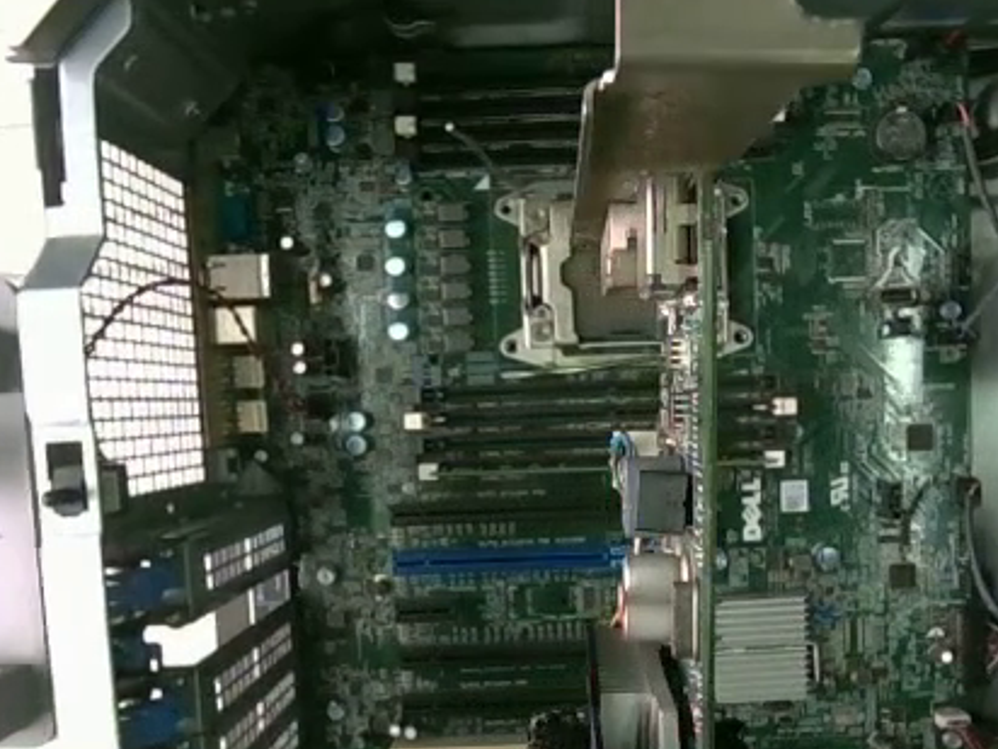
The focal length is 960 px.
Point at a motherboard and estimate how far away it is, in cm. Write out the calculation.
Location: (454, 408)
Opposite edges: (255, 454), (968, 399)
Apparent size = sqrt((968 - 255)^2 + (454 - 399)^2) = 715 px
True size ≈ 29.4 cm
Distance from the camera = focal length * true size / apparent size = 960 * 29.4 / 715 = 39.5 cm
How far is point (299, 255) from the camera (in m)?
0.389
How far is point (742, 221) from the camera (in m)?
0.388
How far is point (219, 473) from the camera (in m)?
0.368
